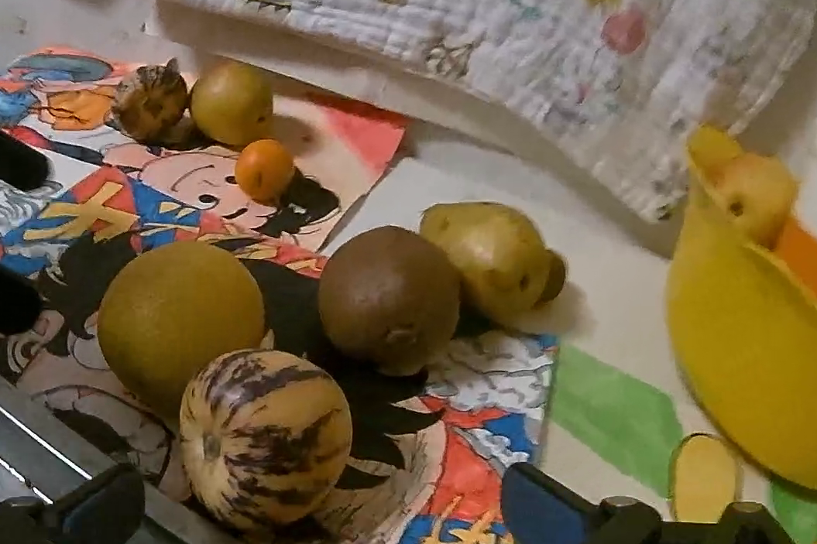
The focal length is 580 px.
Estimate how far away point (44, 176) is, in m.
0.227
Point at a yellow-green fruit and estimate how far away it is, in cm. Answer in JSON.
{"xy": [230, 103], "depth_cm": 34.0}
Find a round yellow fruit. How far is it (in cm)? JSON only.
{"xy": [181, 319], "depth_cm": 17.7}
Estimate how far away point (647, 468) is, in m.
0.211
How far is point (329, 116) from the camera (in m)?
0.392
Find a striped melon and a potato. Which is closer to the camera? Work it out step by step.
Striped melon: pixel (266, 438), depth ~ 14.8 cm
Potato: pixel (492, 259), depth ~ 23.4 cm
Comparison: 14.8 < 23.4
Closer to the camera: striped melon
